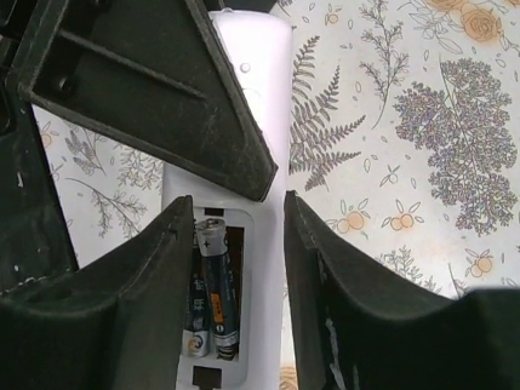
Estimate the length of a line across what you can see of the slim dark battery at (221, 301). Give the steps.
Real size ≈ 4.7 cm
Opposite edges: (209, 220), (230, 359)
Apparent size = √((230 − 209)² + (359 − 220)²) = 141 px
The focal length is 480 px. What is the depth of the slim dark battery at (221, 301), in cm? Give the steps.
Depth = focal length × real size / apparent size = 480 × 4.7 / 141 = 16.0 cm
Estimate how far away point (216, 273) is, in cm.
15.5
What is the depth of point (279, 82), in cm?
16.1
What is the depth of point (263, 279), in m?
0.160
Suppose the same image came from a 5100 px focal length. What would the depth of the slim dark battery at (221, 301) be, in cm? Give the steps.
Depth = focal length × real size / apparent size = 5100 × 4.7 / 141 = 170.0 cm
